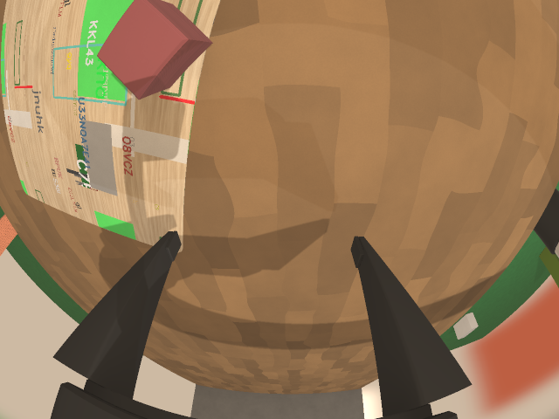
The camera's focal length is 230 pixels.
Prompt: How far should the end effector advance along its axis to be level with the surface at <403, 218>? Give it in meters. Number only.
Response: 0.027

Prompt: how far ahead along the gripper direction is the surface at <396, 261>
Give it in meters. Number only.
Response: 0.030

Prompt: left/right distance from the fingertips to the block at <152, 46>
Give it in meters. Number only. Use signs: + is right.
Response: -0.041

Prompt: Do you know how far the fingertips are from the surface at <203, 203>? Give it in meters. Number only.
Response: 0.054

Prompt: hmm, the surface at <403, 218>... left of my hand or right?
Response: right

